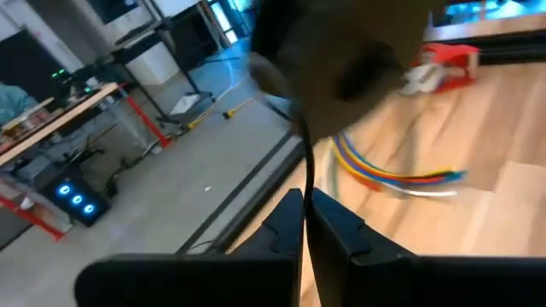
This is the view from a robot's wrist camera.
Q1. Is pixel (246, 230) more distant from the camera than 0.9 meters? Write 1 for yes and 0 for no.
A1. 0

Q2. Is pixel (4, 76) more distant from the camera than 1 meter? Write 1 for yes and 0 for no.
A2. 1

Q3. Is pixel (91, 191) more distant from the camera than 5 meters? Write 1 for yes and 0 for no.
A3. 0

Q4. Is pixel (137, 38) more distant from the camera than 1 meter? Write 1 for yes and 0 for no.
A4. 1

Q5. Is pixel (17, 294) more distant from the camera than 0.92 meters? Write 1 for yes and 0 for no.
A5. 1

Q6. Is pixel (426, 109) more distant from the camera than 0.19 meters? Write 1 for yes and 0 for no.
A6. 1

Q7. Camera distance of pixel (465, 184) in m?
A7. Looks like 0.33 meters.

